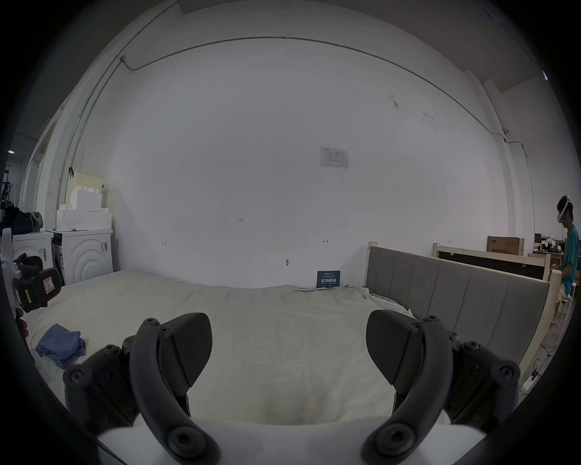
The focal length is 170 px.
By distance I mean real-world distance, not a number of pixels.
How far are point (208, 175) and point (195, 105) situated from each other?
742 millimetres

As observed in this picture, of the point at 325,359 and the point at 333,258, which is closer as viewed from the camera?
the point at 325,359

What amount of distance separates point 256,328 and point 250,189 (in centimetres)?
89.7

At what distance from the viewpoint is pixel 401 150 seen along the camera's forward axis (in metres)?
1.245

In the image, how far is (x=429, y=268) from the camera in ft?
1.855

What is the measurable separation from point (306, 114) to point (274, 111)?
26.0 cm

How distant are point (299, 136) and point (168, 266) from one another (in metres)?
1.449

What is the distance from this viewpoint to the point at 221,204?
1154 millimetres

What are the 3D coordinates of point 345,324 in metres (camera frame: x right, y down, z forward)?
(0.231, 0.389, 0.646)

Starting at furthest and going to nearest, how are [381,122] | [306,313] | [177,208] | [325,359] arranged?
[381,122], [177,208], [306,313], [325,359]

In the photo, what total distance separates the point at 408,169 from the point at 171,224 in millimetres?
2057

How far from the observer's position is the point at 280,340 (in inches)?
21.42

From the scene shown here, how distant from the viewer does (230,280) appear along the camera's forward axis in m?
1.166

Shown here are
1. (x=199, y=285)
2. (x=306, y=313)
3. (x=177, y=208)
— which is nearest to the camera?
(x=306, y=313)

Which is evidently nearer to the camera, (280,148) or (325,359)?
(325,359)

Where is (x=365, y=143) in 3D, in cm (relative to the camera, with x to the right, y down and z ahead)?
(62.4, -74.8, 122.0)

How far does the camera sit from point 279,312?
76.6cm

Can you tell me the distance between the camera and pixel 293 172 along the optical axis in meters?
1.187

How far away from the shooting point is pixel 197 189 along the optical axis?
3.725 feet

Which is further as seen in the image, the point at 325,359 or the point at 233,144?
the point at 233,144

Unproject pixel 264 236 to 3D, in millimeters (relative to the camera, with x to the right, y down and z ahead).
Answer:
(-181, 23, 1185)

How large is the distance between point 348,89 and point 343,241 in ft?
4.652

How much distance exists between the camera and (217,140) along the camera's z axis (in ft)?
3.718
